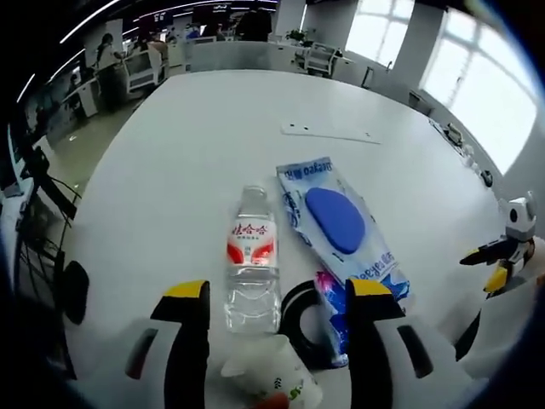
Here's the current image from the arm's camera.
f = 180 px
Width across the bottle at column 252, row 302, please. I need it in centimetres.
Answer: 5cm.
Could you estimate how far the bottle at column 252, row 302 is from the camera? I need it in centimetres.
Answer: 14cm.
